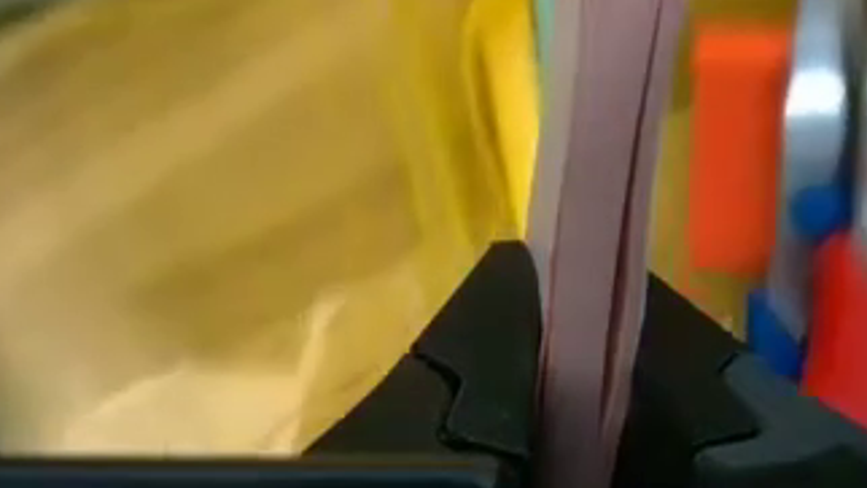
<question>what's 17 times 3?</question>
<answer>it's 51</answer>
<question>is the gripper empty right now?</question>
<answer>no, there's something pale pink between its jaws.</answer>
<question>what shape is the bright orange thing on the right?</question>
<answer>it looks like an upright rectangle.</answer>
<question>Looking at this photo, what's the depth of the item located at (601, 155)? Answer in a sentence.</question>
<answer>The depth is 2.8in.</answer>
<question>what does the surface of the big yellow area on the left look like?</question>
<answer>smooth with soft folds or creases</answer>
